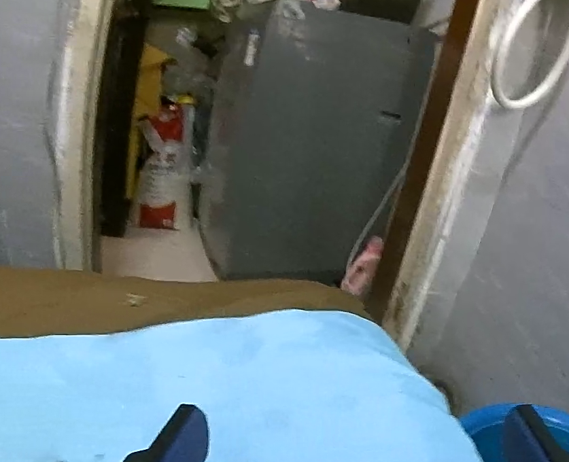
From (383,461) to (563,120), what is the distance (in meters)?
0.754

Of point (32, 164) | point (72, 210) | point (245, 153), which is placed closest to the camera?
point (32, 164)

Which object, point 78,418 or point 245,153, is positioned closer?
point 78,418

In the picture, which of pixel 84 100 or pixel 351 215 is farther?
pixel 351 215

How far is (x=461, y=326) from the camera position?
89.0 centimetres

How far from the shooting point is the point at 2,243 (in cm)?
60.4

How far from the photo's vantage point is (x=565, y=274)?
62.4 cm

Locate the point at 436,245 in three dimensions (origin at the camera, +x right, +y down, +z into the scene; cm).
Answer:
(32.6, 2.7, 85.6)

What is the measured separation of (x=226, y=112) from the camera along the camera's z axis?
121.8 cm

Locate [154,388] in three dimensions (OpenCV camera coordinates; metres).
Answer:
(-0.075, 0.084, 0.213)

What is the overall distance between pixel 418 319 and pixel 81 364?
0.855 meters

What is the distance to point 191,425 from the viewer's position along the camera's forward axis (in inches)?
3.94

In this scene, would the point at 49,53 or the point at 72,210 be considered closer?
the point at 49,53

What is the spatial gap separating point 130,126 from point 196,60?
0.355 metres

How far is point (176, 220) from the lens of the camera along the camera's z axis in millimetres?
1598

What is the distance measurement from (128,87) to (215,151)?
39.8 centimetres

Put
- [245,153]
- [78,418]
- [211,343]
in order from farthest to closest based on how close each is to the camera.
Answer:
[245,153], [211,343], [78,418]

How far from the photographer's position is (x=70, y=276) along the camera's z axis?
28.9cm

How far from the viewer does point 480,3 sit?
0.689 metres

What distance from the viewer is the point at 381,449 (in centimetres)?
17.2

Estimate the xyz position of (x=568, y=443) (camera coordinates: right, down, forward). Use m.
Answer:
(0.310, 0.229, 0.335)

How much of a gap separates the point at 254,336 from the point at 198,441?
14.6 centimetres

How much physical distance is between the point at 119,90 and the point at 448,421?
1.417 metres
